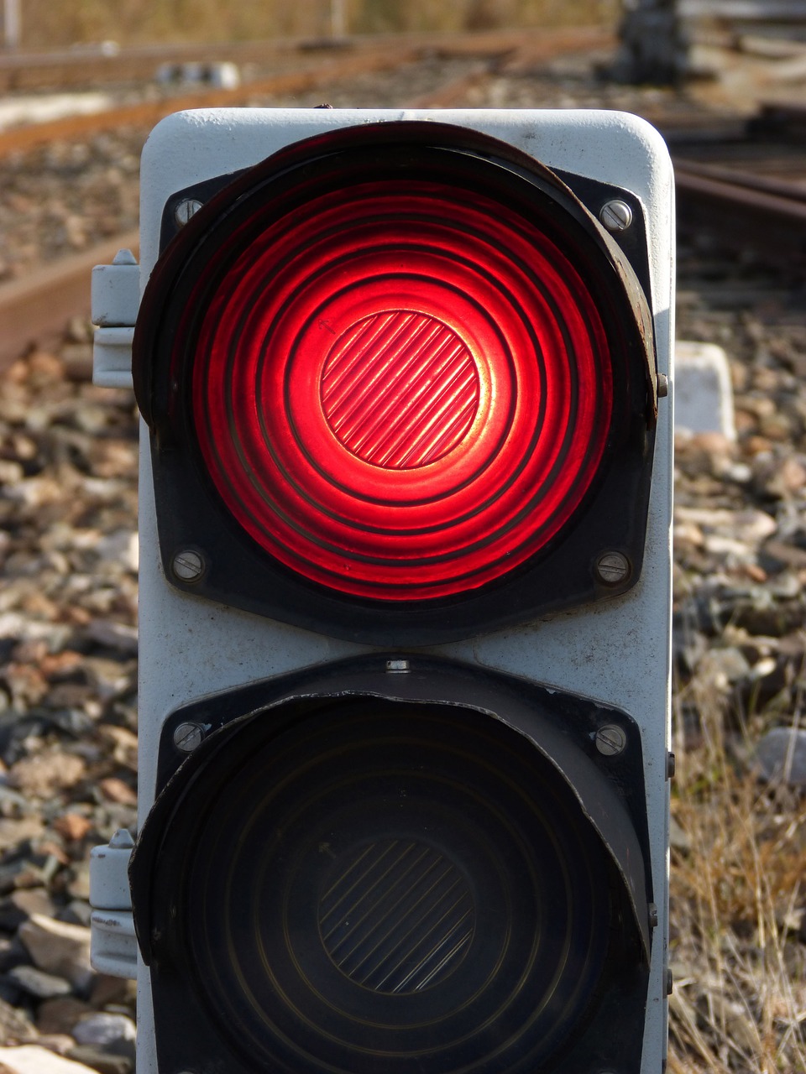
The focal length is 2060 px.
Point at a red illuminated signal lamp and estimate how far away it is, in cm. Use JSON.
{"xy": [395, 389], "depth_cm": 77.8}
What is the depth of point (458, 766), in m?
0.773
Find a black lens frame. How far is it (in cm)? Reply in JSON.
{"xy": [189, 471], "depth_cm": 78.6}
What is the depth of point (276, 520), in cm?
78.4
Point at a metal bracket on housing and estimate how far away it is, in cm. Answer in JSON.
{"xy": [112, 909], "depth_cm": 85.8}
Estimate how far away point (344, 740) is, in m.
0.776
